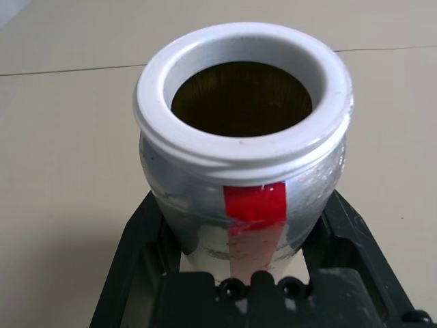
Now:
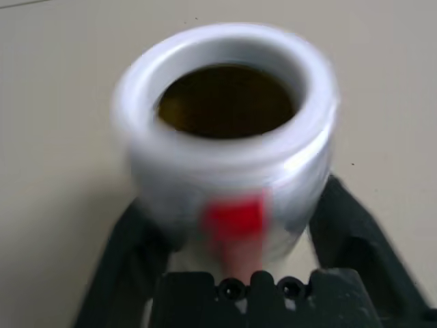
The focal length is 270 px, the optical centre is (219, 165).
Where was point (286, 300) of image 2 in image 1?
on the gripper
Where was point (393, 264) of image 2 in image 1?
on the gripper
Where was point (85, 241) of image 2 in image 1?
hidden
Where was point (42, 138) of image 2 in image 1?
[119, 182]
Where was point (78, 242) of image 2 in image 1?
hidden
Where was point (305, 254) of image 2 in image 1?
hidden
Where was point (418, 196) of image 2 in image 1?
out of view
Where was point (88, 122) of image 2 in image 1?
hidden
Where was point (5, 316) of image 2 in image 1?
out of view
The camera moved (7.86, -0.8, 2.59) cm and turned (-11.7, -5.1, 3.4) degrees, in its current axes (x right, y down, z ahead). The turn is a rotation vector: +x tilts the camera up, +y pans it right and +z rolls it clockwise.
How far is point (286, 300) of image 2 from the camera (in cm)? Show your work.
Match in image 1: it moves with the camera, so can't triangulate
Depth ≈ 5.9 cm
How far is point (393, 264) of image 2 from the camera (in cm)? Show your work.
Match in image 1: it moves with the camera, so can't triangulate
Depth ≈ 6.9 cm
